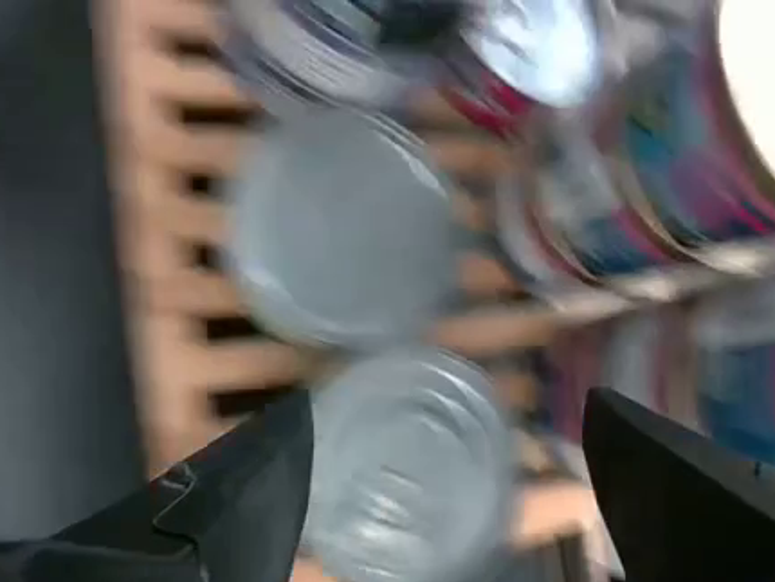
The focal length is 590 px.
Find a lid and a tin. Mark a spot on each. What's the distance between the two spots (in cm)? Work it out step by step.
Lid: at (343, 242), depth ≈ 19.9 cm
Tin: at (527, 62), depth ≈ 24.7 cm
Gap in the image plane ≈ 11.0 cm
Depth gap = 24.7 - 19.9 = 4.8 cm
Straight-line distance = √(gap in the image plane² + depth gap²) = √(11.0² + 4.8²) = 12.0 cm
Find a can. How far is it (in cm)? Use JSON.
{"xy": [759, 141], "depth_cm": 15.9}
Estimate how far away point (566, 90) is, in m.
0.25
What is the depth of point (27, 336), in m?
0.33
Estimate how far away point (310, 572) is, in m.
0.21
